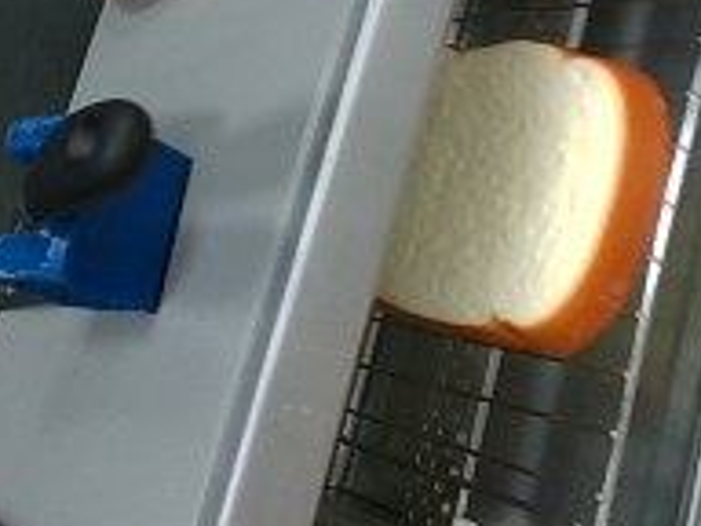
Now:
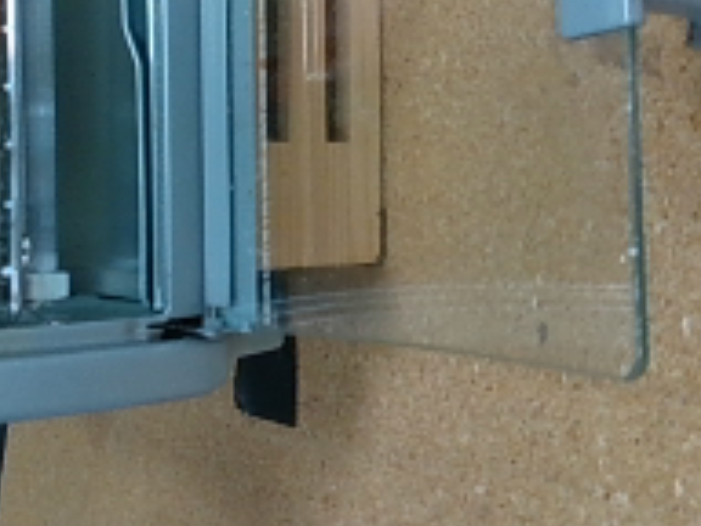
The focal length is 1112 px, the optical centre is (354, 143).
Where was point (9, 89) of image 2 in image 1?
[627, 377]
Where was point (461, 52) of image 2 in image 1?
out of view
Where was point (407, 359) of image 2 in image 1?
out of view
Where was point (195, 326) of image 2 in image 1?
out of view
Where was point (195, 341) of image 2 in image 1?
out of view
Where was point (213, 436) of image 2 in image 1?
out of view
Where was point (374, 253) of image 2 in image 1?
out of view
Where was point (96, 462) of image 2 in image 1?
out of view
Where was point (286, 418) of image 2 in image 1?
out of view
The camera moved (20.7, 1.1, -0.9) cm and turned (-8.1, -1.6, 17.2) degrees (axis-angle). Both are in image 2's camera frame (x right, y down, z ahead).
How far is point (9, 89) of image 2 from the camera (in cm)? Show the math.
In image 1: (627, 377)
Lens distortion: small
With the camera's turn undone = (627, 377) rotated by (8.1, 1.6, -17.2) degrees = (689, 125)
Parallax in x = 689 - 9 = 680 px
Pixels from centre = 689 - 354 = 335 px
Depth = (focal length * move right - pixels from centre * move ahead) / parallax = (1112 * 20.7 - 335 * (-0.9)) / 680 = (23018.4 - (-301.5)) / 680 = 23319.9 / 680 = 34.3 cm
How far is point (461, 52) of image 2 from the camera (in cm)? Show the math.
In image 1: out of view, so can't triangulate
Depth: about 37.1 cm
